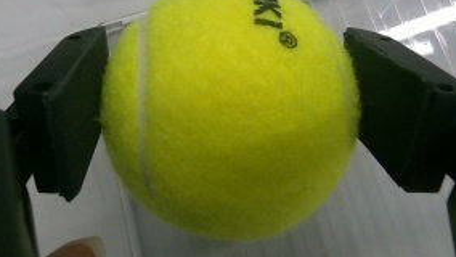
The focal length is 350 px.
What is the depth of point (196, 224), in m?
0.083
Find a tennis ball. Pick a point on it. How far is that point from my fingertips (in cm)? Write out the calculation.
Where the fingertips would meet: at (217, 67), depth: about 10.8 cm
Tennis ball: at (228, 118), depth: about 7.5 cm
Forward = object depth - fingertip depth = 7.5 - 10.8 = -3.3 cm
Right of the fingertips: about 0.1 cm
Down from the fingertips: about 1.2 cm
Straight-line distance = sqrt(forward^2 + right^2 + down^2) = sqrt((-3.3)^2 + 0.1^2 + 1.2^2) = 3.5 cm
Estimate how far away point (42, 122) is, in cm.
7.5
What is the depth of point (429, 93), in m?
0.075
